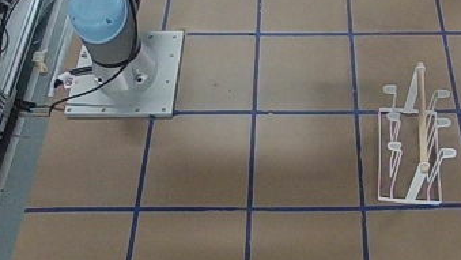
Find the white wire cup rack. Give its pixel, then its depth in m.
(408, 151), 1.118 m
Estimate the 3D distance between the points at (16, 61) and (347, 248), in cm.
175.4
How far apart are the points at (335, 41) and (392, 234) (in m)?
0.522
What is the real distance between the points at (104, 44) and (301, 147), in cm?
47.6
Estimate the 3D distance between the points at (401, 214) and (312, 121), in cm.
29.5
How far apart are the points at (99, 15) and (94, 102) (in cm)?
24.2
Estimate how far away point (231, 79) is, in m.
1.226
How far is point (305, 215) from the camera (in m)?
1.055
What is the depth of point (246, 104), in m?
1.191
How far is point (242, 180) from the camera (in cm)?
109.0
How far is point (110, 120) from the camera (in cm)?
117.0
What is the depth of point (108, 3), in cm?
103.0
